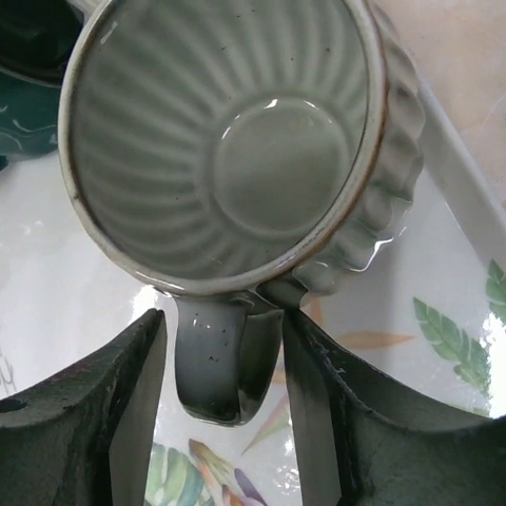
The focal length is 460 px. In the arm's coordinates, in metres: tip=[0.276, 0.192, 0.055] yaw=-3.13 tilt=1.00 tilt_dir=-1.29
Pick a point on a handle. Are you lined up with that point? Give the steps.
Handle: at (228, 329)
Where the gripper would land if it went straight down: (224, 318)
Offset right in the picture: about 0.016 m
Offset up in the picture: about 0.000 m
Picture right, in the arm's axes = (cos(yaw), sin(yaw)) = (cos(-3.13), sin(-3.13)) = (-1.000, -0.012)
Picture up, in the arm's axes = (-sin(yaw), cos(yaw)) = (0.012, -1.000)
Move = offset right * picture right + offset up * picture up = 0.016 * (-1.000, -0.012) + 0.000 * (0.012, -1.000) = (-0.016, 0.000) m
New position = tip + move = (0.276, 0.192) + (-0.016, 0.000) = (0.260, 0.192) m
Length of the move = sqrt((-0.016)^2 + 0.000^2) = 0.016 m
Lined up (within 0.02 m)? 0.016 < 0.02, so yes
